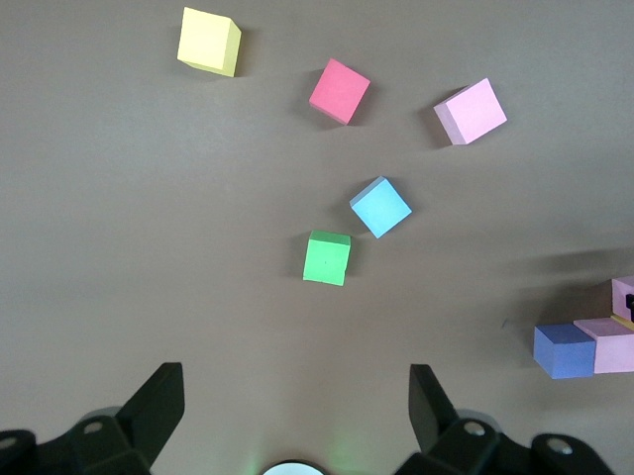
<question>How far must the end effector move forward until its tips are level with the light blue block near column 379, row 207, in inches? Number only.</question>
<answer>14.8</answer>
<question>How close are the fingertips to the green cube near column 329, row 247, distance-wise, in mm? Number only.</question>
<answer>386</answer>
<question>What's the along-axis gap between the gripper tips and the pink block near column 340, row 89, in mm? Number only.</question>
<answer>353</answer>
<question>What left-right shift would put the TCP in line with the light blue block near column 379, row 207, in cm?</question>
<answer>right: 9.2</answer>
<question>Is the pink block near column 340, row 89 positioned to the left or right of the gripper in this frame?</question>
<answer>right</answer>
